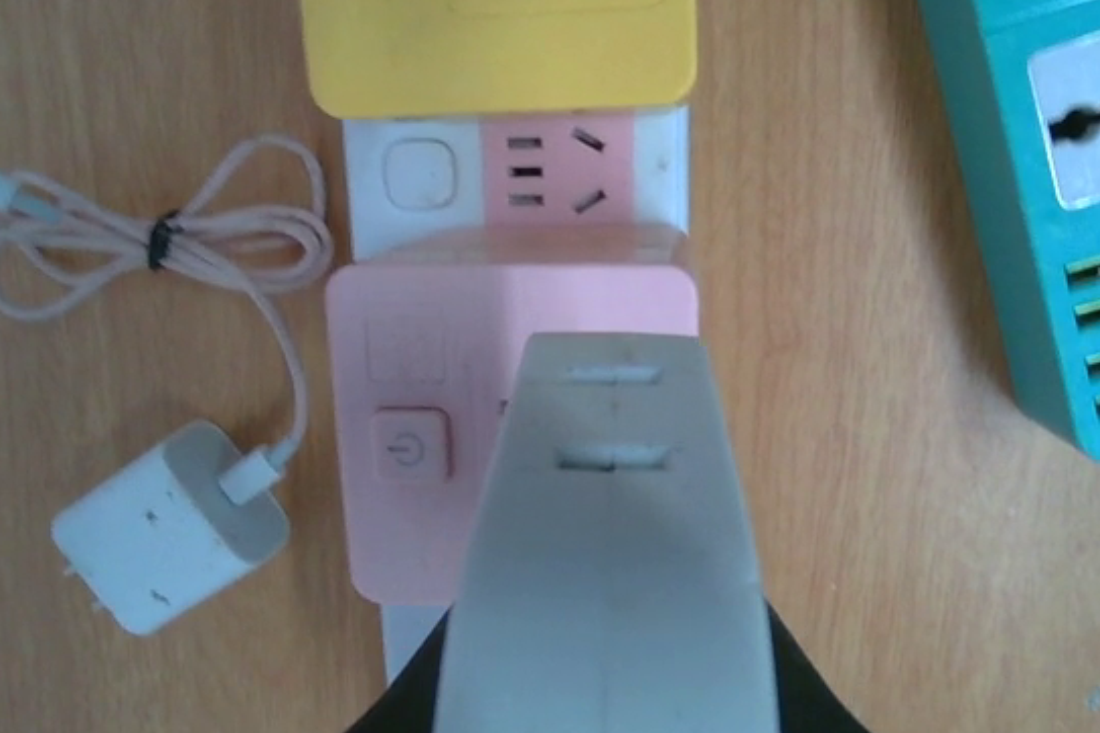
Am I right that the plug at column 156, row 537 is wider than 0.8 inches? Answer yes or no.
Yes
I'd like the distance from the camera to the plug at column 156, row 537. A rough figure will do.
21 centimeters
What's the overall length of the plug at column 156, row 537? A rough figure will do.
6 centimeters
